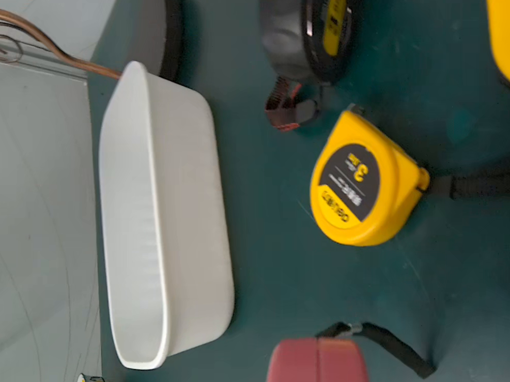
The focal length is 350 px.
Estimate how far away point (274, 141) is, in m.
0.263
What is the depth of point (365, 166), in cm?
16.8
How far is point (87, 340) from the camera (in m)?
0.712
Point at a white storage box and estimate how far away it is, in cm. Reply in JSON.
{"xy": [168, 260], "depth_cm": 25.5}
